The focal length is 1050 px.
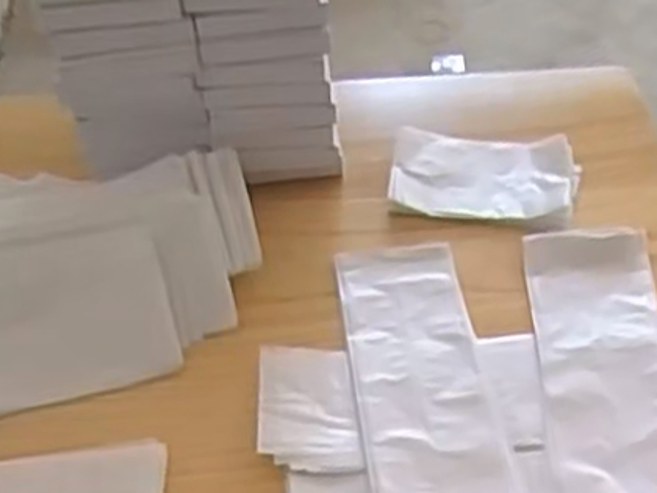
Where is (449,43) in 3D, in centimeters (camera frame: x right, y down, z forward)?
(18.7, -31.3, 161.2)

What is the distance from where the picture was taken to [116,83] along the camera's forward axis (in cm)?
68.9

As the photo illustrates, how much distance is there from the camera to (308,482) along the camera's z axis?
58.0 centimetres

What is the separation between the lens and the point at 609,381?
2.015 ft

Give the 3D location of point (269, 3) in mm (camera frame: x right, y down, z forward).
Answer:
(-35, -149, 662)

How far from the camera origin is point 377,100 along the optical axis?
815 millimetres

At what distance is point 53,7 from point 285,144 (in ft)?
0.550

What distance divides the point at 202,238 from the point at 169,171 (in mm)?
51

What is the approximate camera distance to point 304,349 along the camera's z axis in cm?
64.6

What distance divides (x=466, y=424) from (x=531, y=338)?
7.7cm

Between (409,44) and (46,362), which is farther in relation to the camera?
(409,44)

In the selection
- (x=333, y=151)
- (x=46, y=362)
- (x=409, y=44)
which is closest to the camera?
(x=46, y=362)

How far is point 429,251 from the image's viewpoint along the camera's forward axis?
2.287 feet

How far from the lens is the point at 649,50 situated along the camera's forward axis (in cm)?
152.0

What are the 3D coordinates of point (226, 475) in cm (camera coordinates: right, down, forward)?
(-5.6, 12.8, 59.9)

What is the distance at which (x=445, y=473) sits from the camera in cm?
57.8

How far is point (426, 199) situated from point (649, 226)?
158 mm

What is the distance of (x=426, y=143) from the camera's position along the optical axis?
0.758 meters

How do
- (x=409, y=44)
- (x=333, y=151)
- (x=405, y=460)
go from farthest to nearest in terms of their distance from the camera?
(x=409, y=44), (x=333, y=151), (x=405, y=460)

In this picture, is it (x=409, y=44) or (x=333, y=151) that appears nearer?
(x=333, y=151)

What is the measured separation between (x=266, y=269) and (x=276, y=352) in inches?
2.84

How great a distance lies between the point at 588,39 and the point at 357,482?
118.5 cm

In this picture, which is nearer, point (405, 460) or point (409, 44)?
point (405, 460)
